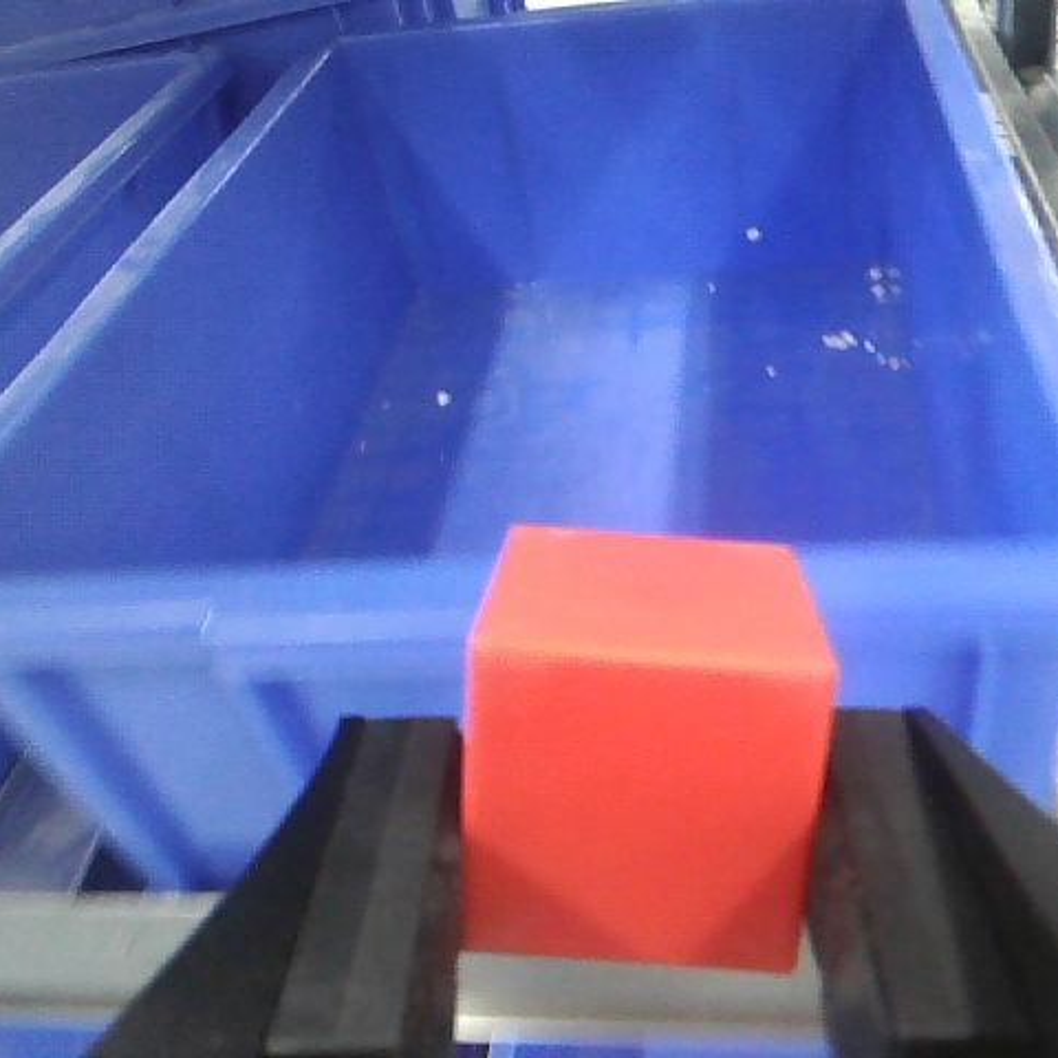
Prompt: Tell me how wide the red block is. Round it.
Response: 3 centimetres

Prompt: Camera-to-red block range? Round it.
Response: 10 centimetres

